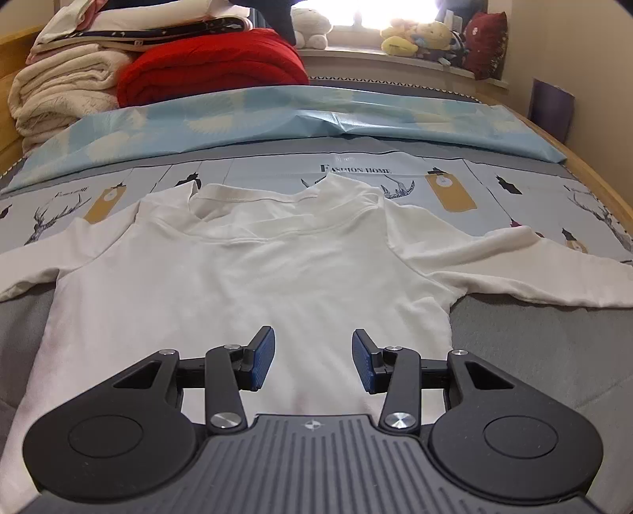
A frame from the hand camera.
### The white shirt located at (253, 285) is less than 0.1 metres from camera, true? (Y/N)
N

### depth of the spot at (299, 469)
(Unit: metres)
About 0.044 metres

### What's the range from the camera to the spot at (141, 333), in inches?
About 10.3 inches

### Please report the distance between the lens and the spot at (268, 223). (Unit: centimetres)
About 39.2 centimetres

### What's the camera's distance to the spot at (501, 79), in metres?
About 1.031 metres

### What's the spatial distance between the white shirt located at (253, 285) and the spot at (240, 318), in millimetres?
About 45 millimetres

